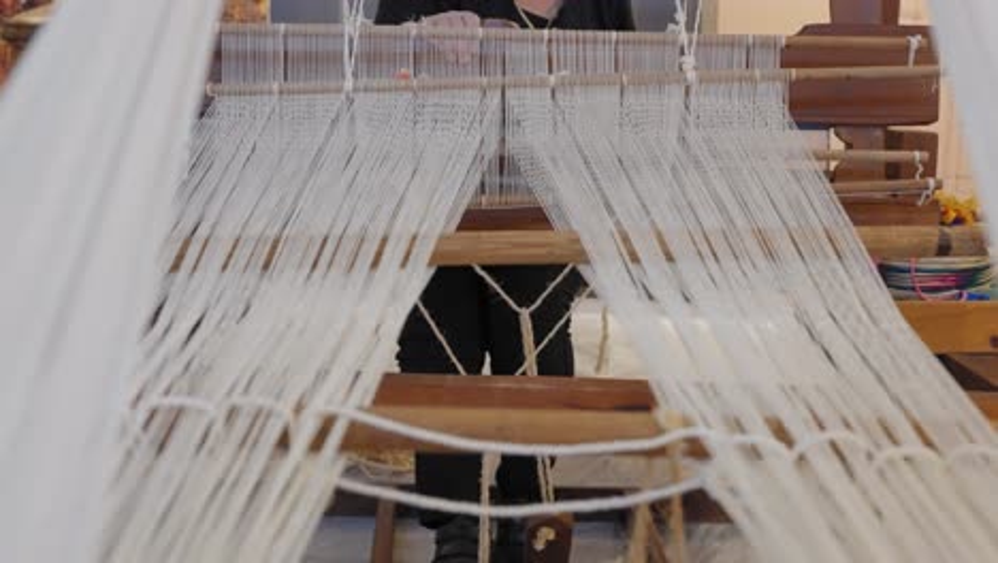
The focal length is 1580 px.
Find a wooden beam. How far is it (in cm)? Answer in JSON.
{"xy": [574, 246], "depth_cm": 278.4}
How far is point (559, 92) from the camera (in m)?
3.317
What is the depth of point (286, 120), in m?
3.269
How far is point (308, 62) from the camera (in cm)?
338.7
